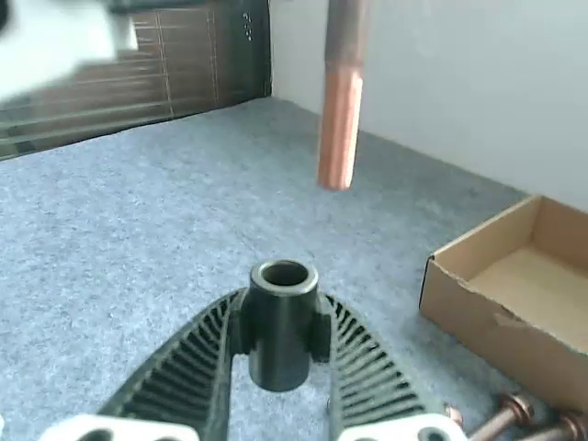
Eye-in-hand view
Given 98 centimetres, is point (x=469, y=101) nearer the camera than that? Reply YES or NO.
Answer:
YES.
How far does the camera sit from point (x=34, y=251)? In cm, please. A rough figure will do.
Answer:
Estimated at 38 centimetres.
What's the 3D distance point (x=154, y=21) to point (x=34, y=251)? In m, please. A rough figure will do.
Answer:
I'd say 0.44 metres.
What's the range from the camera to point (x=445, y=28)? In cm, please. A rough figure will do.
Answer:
49 centimetres, roughly.
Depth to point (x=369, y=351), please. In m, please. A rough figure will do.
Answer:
That's 0.10 metres.
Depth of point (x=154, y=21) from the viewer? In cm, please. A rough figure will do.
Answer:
Depth: 65 centimetres.
